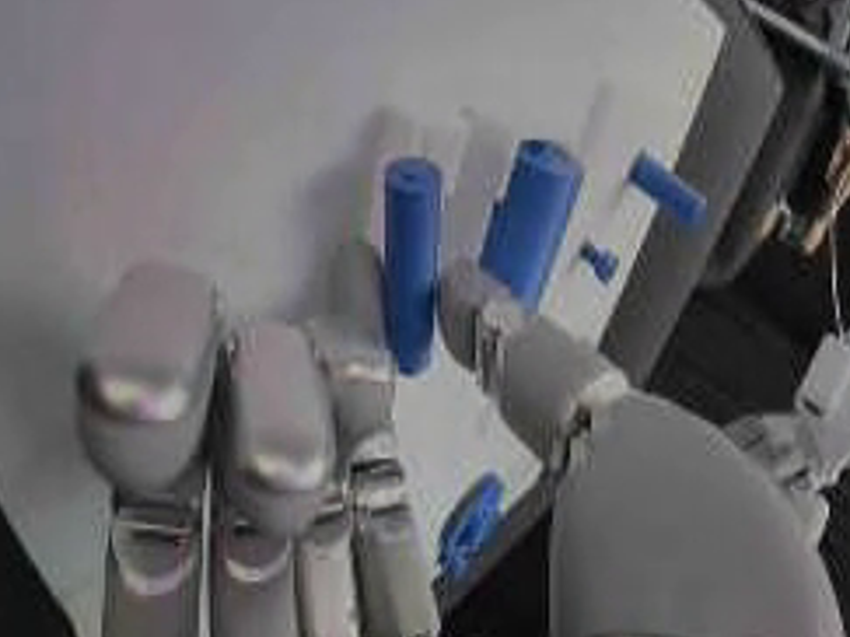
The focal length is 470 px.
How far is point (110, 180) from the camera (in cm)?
7.6
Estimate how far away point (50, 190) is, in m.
0.07
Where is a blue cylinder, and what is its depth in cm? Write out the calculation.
Position in the image: (526, 229)
Opposite edges: (498, 209), (560, 232)
Span in the image = √((560 - 498)² + (232 - 209)²) = 66 px
Actual span ≈ 2.2 cm
Depth = focal length · actual span / span in the image = 470 · 2.2 / 66 = 15.7 cm
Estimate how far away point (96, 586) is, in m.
0.12
